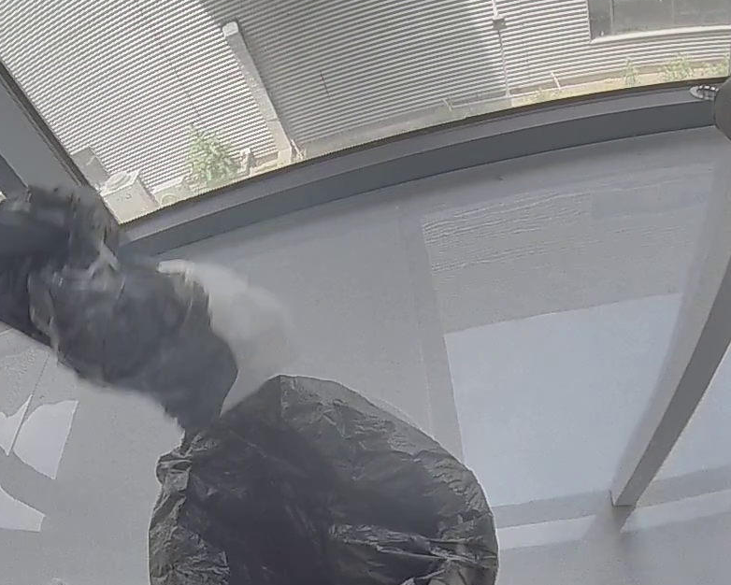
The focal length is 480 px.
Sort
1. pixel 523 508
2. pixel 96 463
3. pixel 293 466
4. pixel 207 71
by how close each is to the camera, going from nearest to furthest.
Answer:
pixel 293 466, pixel 523 508, pixel 96 463, pixel 207 71

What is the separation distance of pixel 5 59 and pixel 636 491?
1.149 meters

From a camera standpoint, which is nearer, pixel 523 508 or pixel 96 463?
pixel 523 508

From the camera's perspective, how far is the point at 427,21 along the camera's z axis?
2.545ft

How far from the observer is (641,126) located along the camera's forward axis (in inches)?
32.52

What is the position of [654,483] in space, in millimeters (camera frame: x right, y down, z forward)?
(314, 185, 460)

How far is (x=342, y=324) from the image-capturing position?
698mm

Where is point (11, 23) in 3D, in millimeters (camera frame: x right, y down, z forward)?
(-594, -518, 679)

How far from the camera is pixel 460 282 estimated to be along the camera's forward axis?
70.3cm

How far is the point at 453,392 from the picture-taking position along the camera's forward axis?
58.7 centimetres

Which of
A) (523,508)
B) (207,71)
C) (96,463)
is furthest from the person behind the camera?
(207,71)

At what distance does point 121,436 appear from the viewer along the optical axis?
65.3 cm

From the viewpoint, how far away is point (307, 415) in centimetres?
32.1

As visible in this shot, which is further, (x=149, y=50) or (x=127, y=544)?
(x=149, y=50)

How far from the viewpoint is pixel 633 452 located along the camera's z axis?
1.354 ft

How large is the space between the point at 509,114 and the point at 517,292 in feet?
1.212

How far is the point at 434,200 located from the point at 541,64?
1.029 feet

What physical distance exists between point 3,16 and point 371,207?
29.61 inches

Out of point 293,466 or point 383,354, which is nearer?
point 293,466

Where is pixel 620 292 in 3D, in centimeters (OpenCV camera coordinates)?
(33.9, -0.8, 63.0)

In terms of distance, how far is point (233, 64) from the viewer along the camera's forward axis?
0.796 m

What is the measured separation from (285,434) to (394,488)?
91 mm

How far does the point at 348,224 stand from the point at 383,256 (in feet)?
0.356
